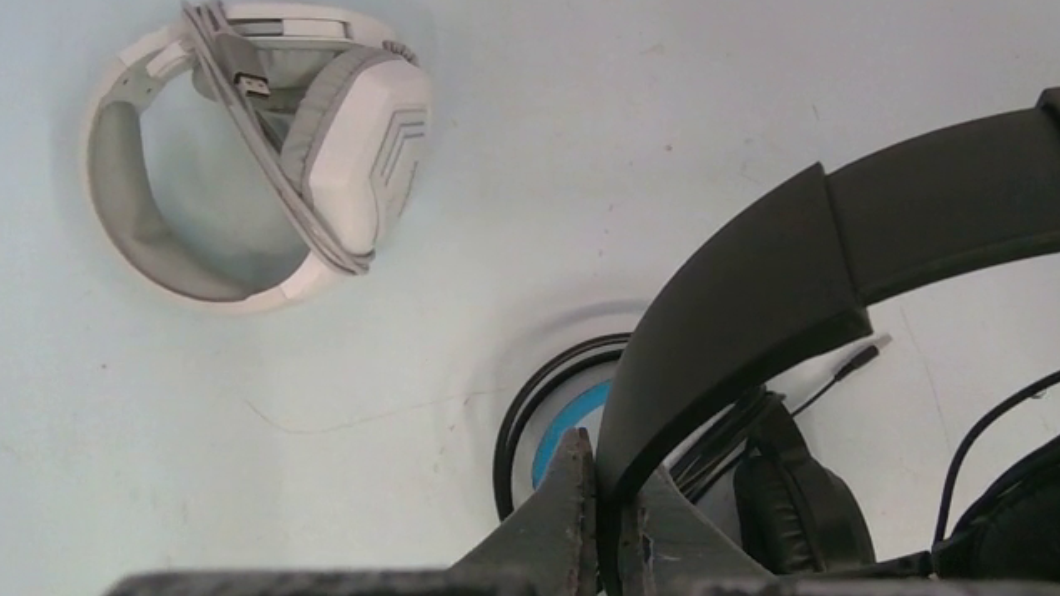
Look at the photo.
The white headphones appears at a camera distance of 0.387 meters.
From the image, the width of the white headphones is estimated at 0.191 meters.
